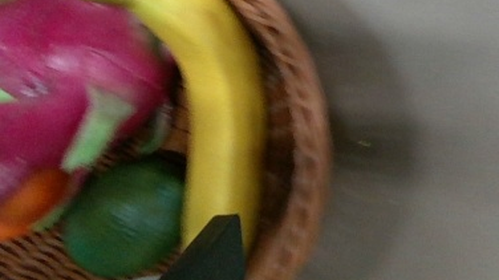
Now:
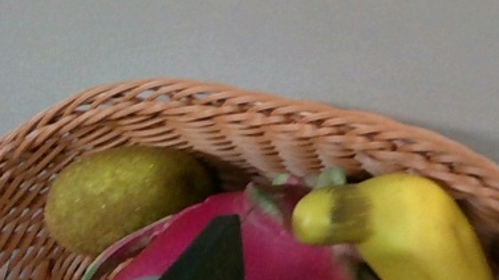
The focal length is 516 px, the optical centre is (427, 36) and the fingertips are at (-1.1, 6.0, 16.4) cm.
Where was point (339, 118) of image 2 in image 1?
out of view
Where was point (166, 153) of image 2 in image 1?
out of view
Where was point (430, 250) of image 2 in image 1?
[186, 22]
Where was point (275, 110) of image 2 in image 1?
out of view
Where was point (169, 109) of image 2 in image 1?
out of view
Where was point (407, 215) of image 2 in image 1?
out of view
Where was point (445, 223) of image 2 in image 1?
[202, 8]
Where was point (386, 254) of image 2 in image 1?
[154, 20]
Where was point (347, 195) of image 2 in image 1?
out of view
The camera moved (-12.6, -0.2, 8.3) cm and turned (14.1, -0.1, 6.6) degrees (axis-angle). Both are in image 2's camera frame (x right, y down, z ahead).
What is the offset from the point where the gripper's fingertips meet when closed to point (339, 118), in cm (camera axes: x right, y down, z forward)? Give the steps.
Match in image 1: out of view, so can't triangulate
Estimated depth ~ 21.8 cm
Right of the camera = (x - centre x) * depth / focal length = (339 - 427) * 21.8 / 516 = -3.7 cm
Down from the camera = (y - centre y) * depth / focal length = (118 - 36) * 21.8 / 516 = 3.5 cm
From the fingertips = (right, down, depth) - fingertips = (-3.7, 3.5, 21.8) - (-1.1, 6.0, 16.4) = (-2.6, -2.5, 5.4) cm
Would the fingertips close on that exact spot? no
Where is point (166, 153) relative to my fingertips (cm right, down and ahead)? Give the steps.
Match in image 1: out of view, so can't triangulate
Estimated depth ~ 24.5 cm
Right of the camera = (x - centre x) * depth / focal length = (166 - 427) * 24.5 / 516 = -12.4 cm
Down from the camera = (y - centre y) * depth / focal length = (153 - 36) * 24.5 / 516 = 5.6 cm
From the fingertips = (right, down, depth) - fingertips = (-12.4, 5.6, 24.5) - (-1.1, 6.0, 16.4) = (-11.3, -0.4, 8.1) cm
Would the fingertips close on that exact spot? no
